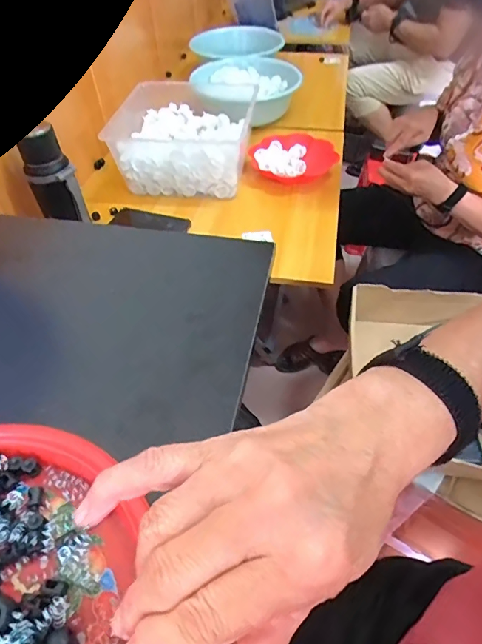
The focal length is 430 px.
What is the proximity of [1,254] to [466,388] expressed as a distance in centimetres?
46.8

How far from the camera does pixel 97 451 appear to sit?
28.5cm

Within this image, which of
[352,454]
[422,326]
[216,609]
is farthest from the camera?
[422,326]

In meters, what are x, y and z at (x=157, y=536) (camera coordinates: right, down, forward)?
(-0.031, 0.079, 0.158)

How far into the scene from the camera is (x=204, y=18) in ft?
5.777

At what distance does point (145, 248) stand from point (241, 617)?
38.3cm

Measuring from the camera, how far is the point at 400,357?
0.706 ft

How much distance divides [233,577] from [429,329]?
651 millimetres

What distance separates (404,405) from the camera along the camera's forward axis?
197mm

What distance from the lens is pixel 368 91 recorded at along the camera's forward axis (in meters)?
1.697

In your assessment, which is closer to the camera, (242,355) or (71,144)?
(242,355)

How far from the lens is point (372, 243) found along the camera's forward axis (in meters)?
1.147

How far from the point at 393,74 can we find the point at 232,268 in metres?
1.612

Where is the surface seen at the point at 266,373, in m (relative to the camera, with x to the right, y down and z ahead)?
(0.072, 0.145, 1.204)

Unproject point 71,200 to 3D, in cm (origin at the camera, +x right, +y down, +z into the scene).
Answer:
(-31.3, -22.3, 78.7)

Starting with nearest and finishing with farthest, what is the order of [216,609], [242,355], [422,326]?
[216,609] < [242,355] < [422,326]

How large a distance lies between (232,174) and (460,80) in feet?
1.759

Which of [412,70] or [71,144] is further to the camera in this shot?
[412,70]

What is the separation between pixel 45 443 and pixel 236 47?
4.953ft

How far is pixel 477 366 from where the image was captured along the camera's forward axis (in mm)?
218

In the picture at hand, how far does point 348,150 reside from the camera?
1907mm

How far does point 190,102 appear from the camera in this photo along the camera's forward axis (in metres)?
1.052

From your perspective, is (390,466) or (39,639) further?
(39,639)
